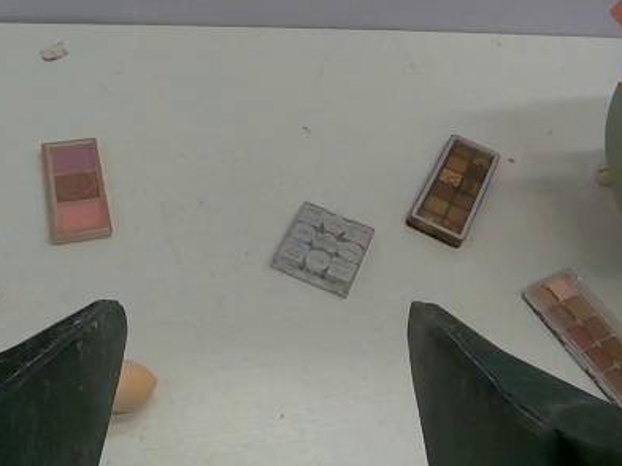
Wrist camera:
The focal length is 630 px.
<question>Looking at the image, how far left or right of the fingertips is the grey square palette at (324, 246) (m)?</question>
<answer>0.03 m right, approximately.</answer>
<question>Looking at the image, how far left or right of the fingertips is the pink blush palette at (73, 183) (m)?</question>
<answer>0.17 m left, approximately.</answer>
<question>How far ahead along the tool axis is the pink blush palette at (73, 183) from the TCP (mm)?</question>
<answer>282 mm.</answer>
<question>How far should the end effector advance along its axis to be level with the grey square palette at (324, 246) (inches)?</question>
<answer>9 in along the approach axis.</answer>
